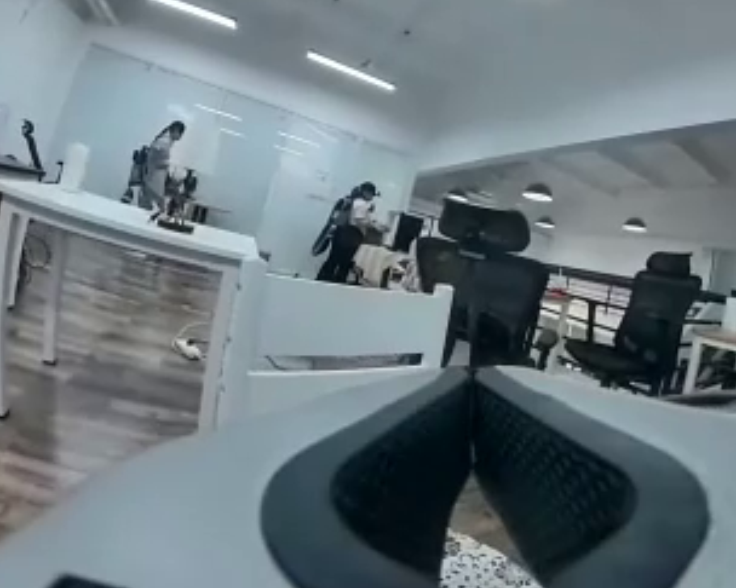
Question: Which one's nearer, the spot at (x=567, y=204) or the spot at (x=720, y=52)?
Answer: spot at (x=720, y=52)

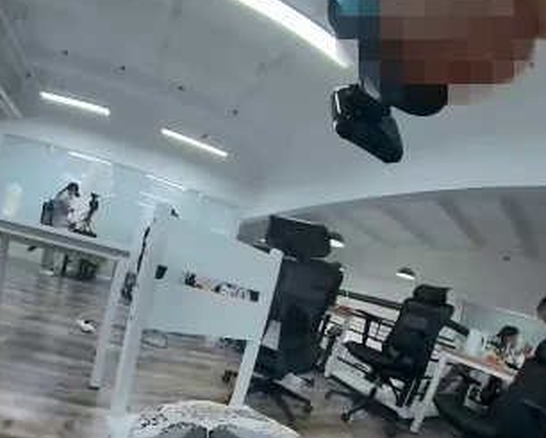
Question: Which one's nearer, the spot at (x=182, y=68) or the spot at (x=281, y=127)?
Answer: spot at (x=182, y=68)

